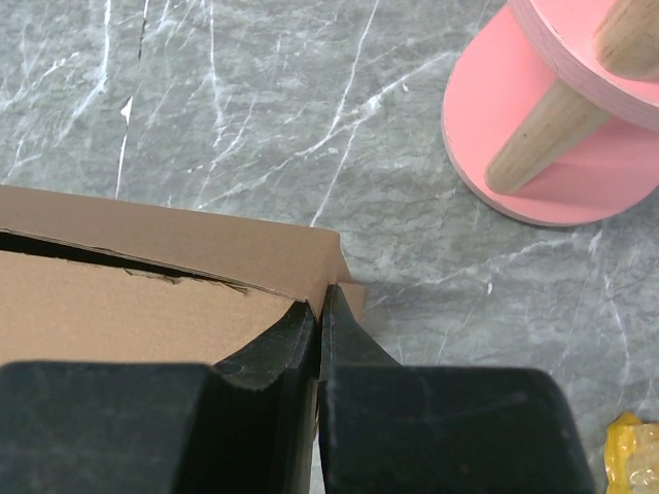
Query: is the surface at (54, 179) further away than 0.7 m from cam
(Y/N)
Result: N
Query: the surface at (603, 422) or the surface at (33, 60) nearer to camera
Result: surface at (603, 422)
Query: How far back from the lens is the surface at (564, 182)? Report lengths in m. Number only.
Result: 0.304
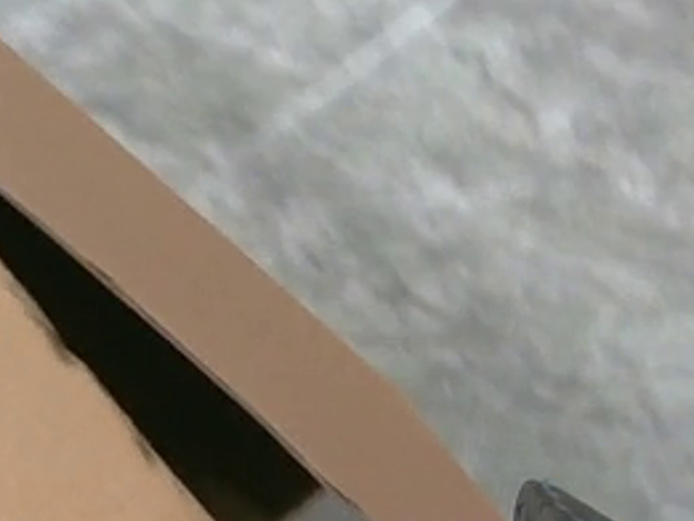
Query: is the surface at (580, 179) further away than 0.6 m from cam
(Y/N)
Result: N
Query: How far back from the lens is the surface at (33, 102)? Report lengths in m. Number only.
Result: 0.240
